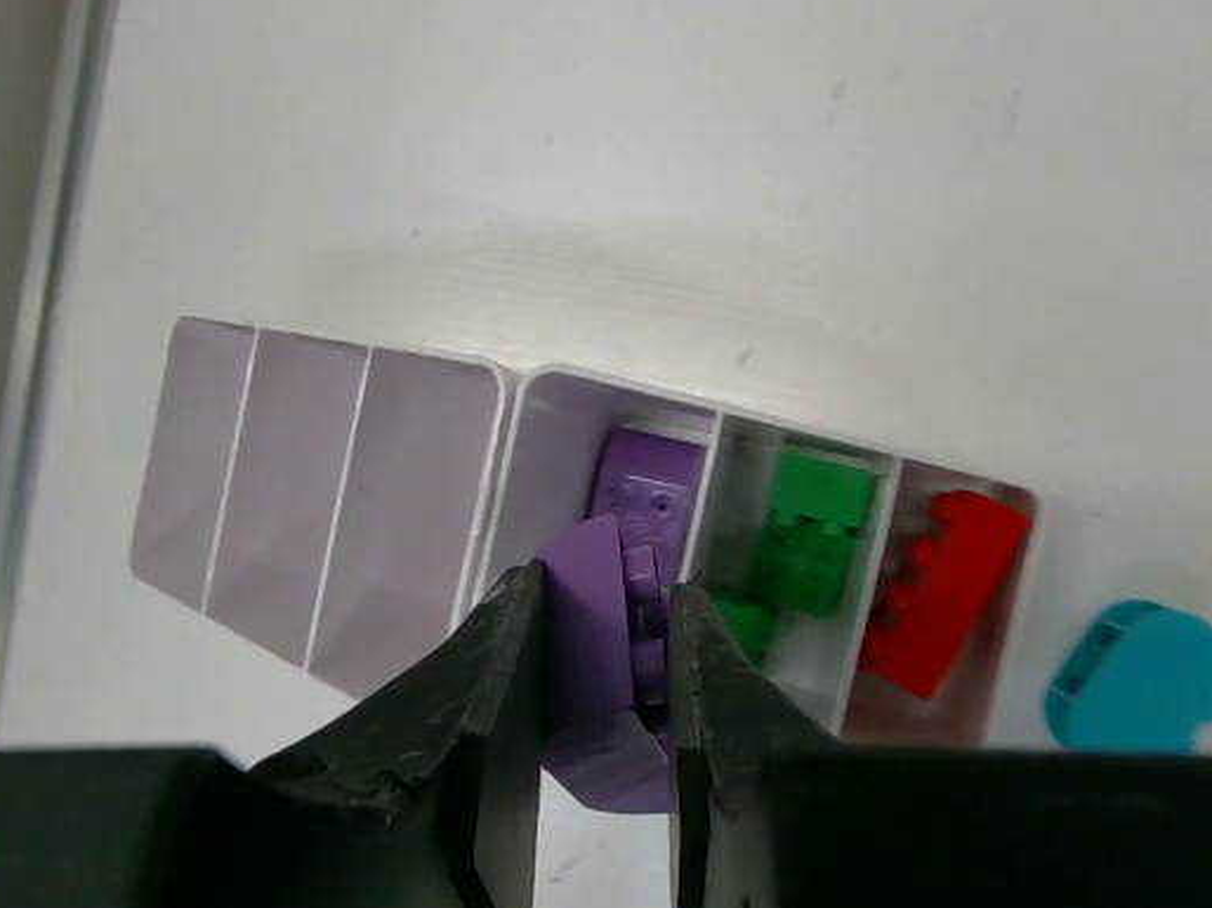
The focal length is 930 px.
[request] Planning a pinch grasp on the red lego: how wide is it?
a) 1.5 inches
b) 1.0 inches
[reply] b)
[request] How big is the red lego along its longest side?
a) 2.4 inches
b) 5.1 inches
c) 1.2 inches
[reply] a)
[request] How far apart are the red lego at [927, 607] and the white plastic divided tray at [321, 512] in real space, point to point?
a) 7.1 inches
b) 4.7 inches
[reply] a)
